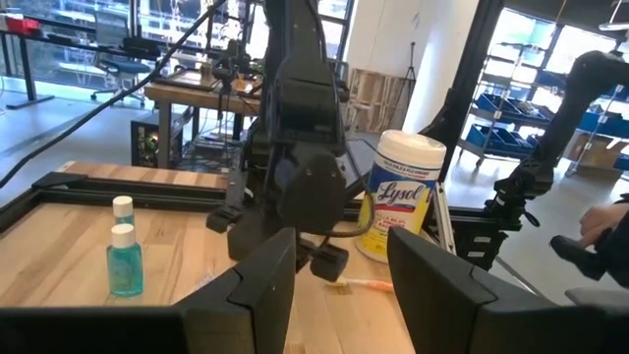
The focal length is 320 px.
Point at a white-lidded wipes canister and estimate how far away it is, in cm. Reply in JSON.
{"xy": [409, 155], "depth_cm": 48.4}
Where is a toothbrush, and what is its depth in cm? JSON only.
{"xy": [383, 285], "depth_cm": 48.3}
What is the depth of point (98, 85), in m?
3.966
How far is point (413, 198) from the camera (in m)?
0.501
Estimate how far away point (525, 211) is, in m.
0.772
